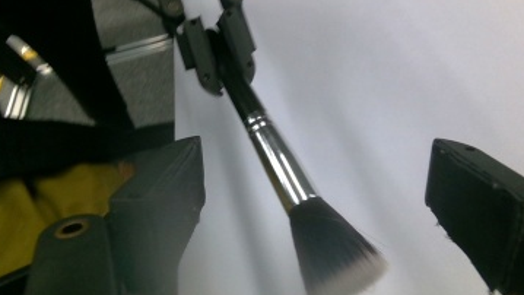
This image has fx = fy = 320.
Jaw opening for the silver ferrule at (295,190)?

1.0 centimetres

